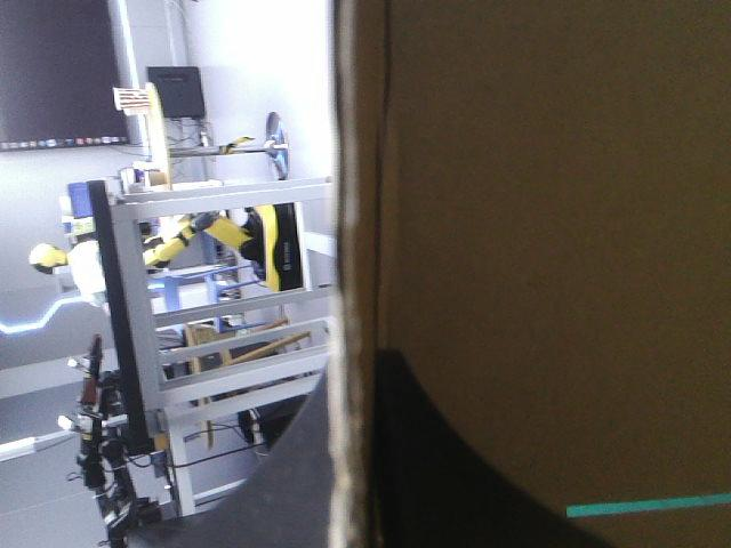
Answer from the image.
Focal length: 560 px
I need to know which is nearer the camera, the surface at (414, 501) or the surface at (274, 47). surface at (414, 501)
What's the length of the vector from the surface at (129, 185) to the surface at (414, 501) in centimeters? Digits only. 345
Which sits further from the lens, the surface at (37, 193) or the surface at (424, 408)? surface at (37, 193)
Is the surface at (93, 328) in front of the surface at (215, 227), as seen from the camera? No
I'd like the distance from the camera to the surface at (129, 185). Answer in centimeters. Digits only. 323
